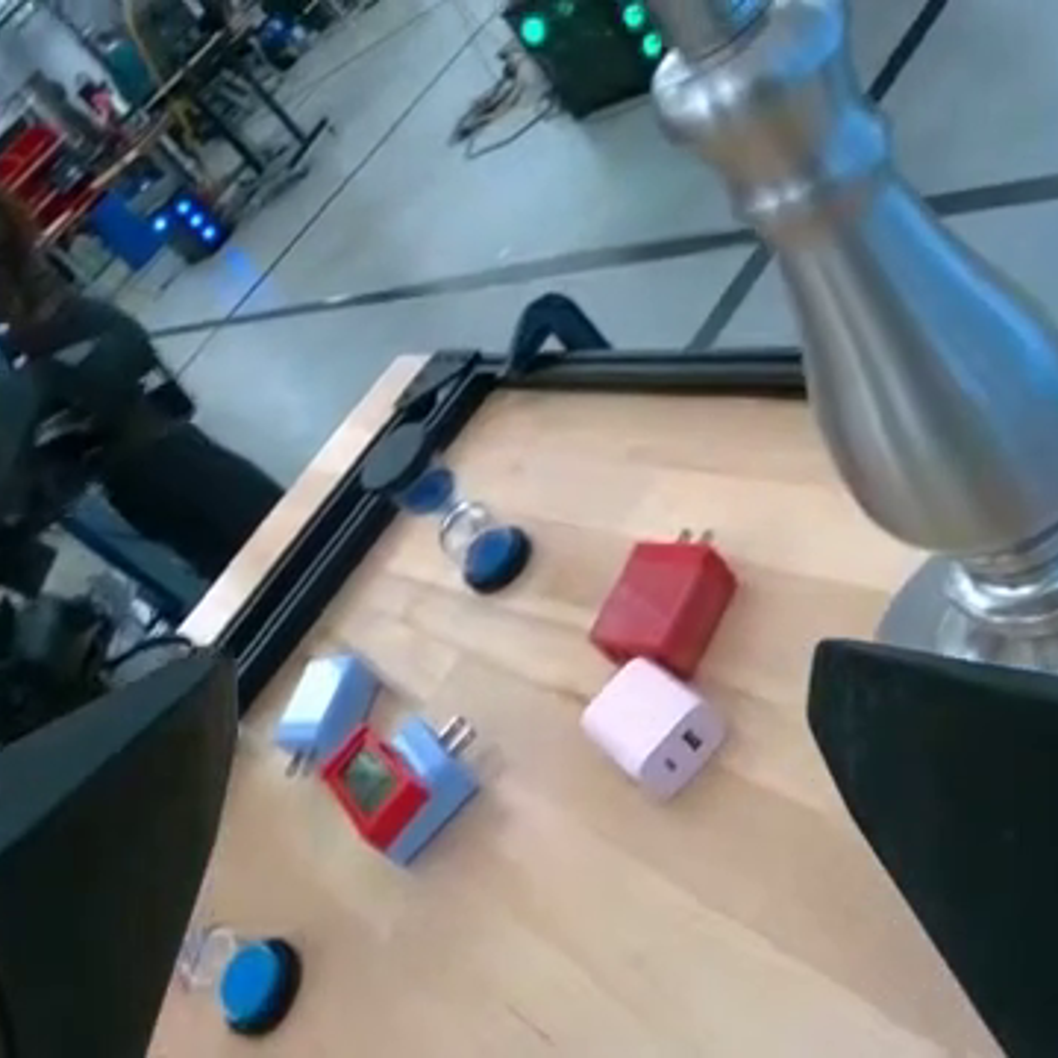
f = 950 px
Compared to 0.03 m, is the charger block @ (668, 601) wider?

Yes

